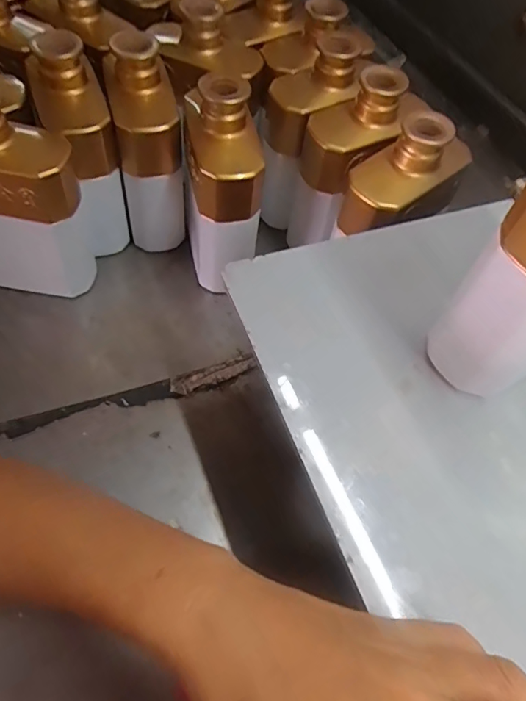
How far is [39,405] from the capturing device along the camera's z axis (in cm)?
39.7

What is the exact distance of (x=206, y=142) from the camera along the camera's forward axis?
14.79 inches

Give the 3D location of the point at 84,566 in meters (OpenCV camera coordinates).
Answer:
(-0.073, 0.088, 0.194)

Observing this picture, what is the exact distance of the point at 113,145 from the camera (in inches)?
14.55

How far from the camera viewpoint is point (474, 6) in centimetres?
61.5

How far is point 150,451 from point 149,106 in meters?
0.282

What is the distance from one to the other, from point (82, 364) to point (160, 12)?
351 millimetres

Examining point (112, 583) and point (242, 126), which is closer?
point (112, 583)

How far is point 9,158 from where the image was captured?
345 mm

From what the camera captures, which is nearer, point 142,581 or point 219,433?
point 142,581

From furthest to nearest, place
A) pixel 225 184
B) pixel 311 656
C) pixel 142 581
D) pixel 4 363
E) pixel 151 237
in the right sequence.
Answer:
pixel 151 237, pixel 4 363, pixel 225 184, pixel 142 581, pixel 311 656

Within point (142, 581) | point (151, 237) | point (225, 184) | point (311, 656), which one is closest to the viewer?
point (311, 656)

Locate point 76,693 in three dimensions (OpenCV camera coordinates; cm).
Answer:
(-11.7, 21.6, 29.5)

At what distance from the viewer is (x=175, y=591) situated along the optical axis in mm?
183

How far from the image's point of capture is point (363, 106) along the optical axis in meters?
0.382

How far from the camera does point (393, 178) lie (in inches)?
14.27

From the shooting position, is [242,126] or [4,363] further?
[4,363]

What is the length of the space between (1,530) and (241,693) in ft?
0.428

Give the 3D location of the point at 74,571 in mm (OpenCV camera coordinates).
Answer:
(-77, 90, 192)

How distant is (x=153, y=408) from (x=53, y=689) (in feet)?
0.651

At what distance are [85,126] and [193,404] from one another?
23.4 centimetres

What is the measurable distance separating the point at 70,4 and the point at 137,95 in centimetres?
14.2

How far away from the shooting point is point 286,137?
43.0 cm
